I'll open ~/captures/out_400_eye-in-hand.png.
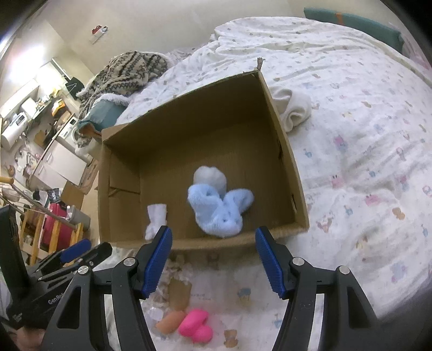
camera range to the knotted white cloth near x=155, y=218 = 27.4 centimetres
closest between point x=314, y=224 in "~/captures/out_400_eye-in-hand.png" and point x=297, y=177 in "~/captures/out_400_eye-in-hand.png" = Point x=297, y=177 in "~/captures/out_400_eye-in-hand.png"
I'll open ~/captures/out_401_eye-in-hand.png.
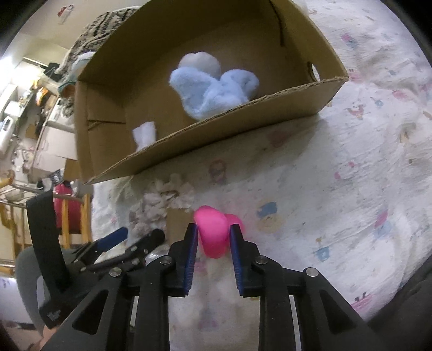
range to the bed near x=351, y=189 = 9.8 centimetres
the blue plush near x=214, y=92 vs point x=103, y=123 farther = Point x=103, y=123
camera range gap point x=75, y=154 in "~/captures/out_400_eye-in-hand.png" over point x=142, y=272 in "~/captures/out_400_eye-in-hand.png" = 193.3 centimetres
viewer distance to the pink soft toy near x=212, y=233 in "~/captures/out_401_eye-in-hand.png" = 11.7 centimetres
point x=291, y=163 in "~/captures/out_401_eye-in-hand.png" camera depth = 13.3 centimetres
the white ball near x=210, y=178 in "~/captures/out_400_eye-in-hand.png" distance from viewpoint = 20.4 centimetres
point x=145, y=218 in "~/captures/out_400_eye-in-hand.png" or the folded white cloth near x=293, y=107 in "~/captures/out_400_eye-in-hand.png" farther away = Point x=145, y=218 in "~/captures/out_400_eye-in-hand.png"
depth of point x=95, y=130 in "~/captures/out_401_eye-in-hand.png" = 19.6 centimetres
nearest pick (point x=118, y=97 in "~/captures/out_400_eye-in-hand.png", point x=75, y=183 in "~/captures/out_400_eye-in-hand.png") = Point x=118, y=97 in "~/captures/out_400_eye-in-hand.png"
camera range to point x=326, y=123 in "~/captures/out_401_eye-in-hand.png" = 11.9 centimetres
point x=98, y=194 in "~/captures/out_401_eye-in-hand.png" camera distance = 28.3 centimetres
